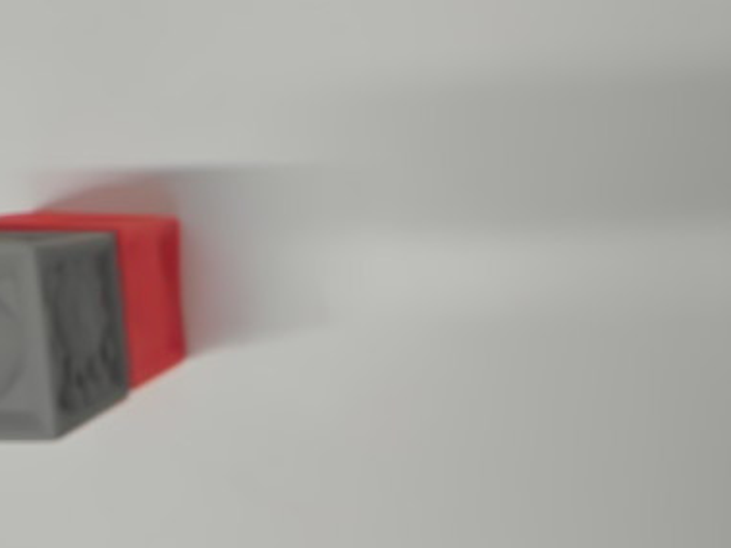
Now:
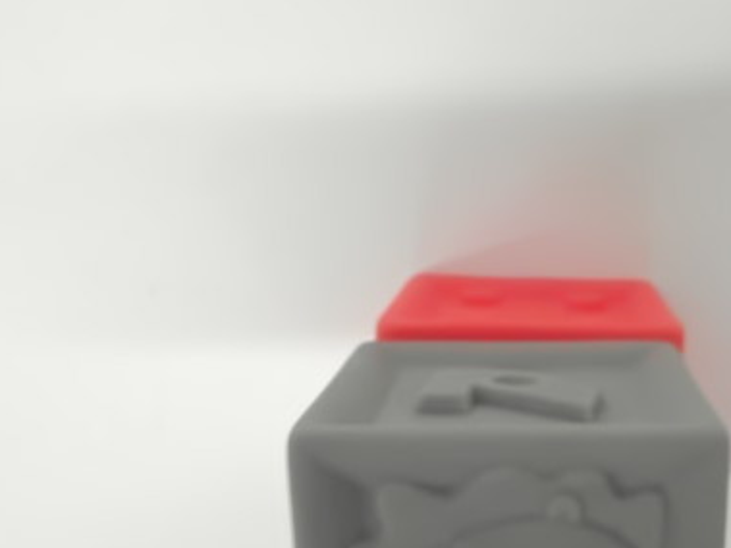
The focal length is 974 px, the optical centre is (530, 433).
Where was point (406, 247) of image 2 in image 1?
[25, 194]
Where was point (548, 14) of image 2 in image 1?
[99, 57]
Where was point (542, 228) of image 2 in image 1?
[108, 183]
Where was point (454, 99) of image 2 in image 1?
[47, 105]
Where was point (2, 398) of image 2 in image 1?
out of view
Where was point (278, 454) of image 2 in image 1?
out of view
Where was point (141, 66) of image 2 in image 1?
out of view
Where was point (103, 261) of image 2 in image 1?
out of view
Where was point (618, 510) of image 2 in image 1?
out of view
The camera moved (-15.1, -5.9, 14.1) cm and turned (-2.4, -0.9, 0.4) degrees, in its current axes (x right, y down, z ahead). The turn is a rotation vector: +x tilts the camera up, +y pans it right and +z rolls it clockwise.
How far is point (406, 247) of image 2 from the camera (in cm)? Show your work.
Match in image 1: (25, 194)
Lens distortion: small
Corrected for the turn = (25, 194) rotated by (2.4, 0.9, -0.4) degrees = (37, 156)
Disparity in x = 37 − 406 = -369 px
Pixels from centre = 37 − 530 = -493 px
Depth = (focal length × move right − pixels from centre × move ahead) / disparity = (974 × (-15.1) − (-493) × 14.1) / (-369) = (-14707.4 − (-6951.3)) / (-369) = -7756.1 / (-369) = 21.0 cm
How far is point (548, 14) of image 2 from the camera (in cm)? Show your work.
Match in image 1: (99, 57)
Lens distortion: small
Corrected for the turn = (99, 57) rotated by (2.4, 0.9, -0.4) degrees = (107, 15)
Disparity in x = 107 − 548 = -441 px
Pixels from centre = 107 − 530 = -423 px
Depth = (focal length × move right − pixels from centre × move ahead) / disparity = (974 × (-15.1) − (-423) × 14.1) / (-441) = (-14707.4 − (-5964.3)) / (-441) = -8743.1 / (-441) = 19.8 cm
